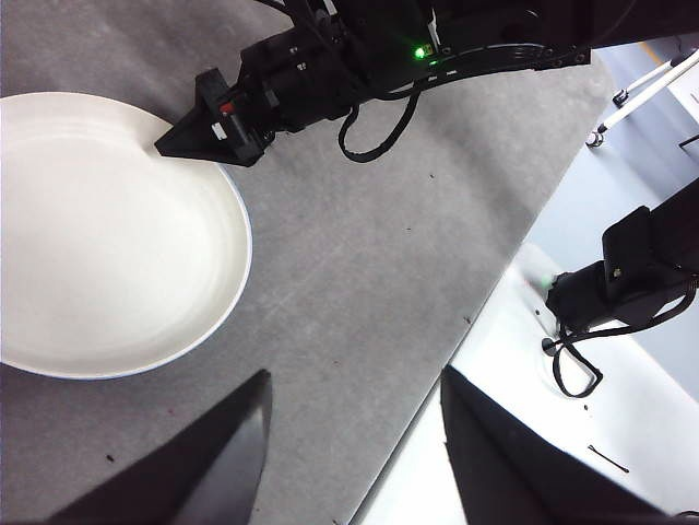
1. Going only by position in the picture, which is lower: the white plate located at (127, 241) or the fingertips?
The fingertips.
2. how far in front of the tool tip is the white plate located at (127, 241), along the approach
About 22.0cm.
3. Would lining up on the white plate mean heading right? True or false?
False.
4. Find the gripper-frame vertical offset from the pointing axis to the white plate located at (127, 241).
3.5cm down.
